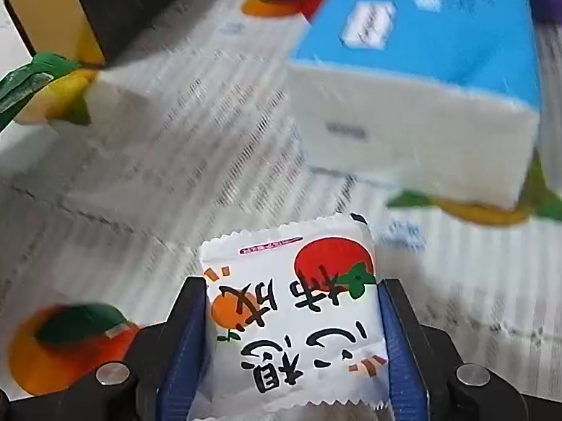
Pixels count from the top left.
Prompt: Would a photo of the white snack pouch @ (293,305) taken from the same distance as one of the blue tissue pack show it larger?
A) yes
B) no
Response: B) no

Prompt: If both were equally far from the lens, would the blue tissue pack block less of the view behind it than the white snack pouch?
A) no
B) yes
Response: A) no

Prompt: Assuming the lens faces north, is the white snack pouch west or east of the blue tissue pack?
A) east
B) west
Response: B) west

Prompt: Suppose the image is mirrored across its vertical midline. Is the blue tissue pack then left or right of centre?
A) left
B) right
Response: A) left

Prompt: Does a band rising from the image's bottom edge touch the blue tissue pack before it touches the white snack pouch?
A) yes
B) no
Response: B) no

